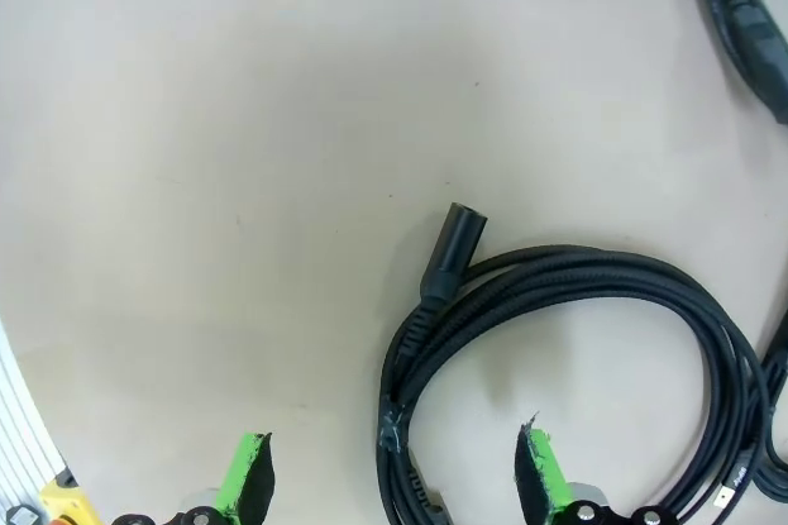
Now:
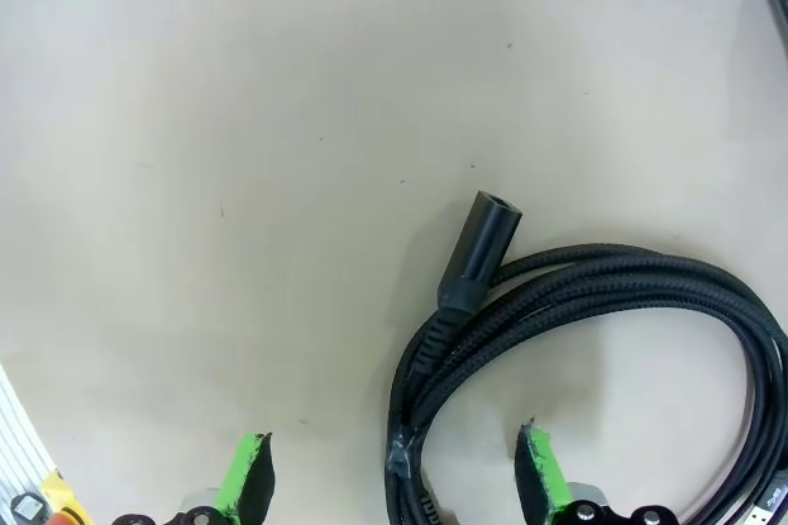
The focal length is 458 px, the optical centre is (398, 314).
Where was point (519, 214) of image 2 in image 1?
[485, 218]
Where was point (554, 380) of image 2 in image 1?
[523, 364]
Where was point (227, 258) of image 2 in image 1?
[240, 259]
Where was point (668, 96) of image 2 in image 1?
[614, 118]
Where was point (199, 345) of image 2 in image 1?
[212, 337]
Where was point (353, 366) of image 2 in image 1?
[348, 353]
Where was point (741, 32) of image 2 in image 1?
[682, 58]
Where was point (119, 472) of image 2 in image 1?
[129, 462]
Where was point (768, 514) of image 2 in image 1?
[733, 492]
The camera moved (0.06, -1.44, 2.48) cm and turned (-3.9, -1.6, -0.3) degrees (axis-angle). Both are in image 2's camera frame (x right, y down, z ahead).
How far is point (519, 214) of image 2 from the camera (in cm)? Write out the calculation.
In image 1: (485, 218)
Lens distortion: small
With the camera's turn undone = (485, 218) rotated by (3.9, 1.6, 0.3) degrees = (501, 185)
Shift in y = 185 − 214 = -29 px
Pixels from centre = 185 − 314 = -129 px
Depth = (focal length × move down − pixels from centre × move ahead) / shift = (458 × (-1.44) − (-129) × 2.48) / (-29) = (-659.52 − (-319.92)) / (-29) = -339.6 / (-29) = 11.7 cm
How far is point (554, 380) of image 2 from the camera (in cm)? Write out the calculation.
In image 1: (523, 364)
Lens distortion: small
With the camera's turn undone = (523, 364) rotated by (3.9, 1.6, 0.3) degrees = (536, 334)
Shift in y = 334 − 380 = -46 px
Pixels from centre = 334 − 314 = 20 px
Depth = (focal length × move down − pixels from centre × move ahead) / shift = (458 × (-1.44) − 20 × 2.48) / (-46) = (-659.52 − 49.6) / (-46) = -709.12 / (-46) = 15.4 cm
